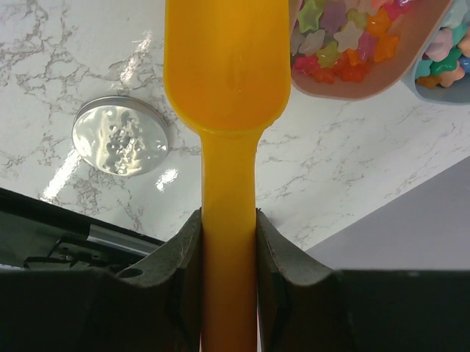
Any idea how wide the round grey lid is? Answer in cm.
=> About 8.2cm.
What is the distance between the camera and the scoop? Answer in cm.
=> About 10.4cm.
Please estimate how far the scoop at pixel 228,72 lies from the round grey lid at pixel 120,135. Answer in cm.
=> About 18.4cm.
In this picture, how far from the camera is the round grey lid? Answer in cm.
=> About 25.8cm.
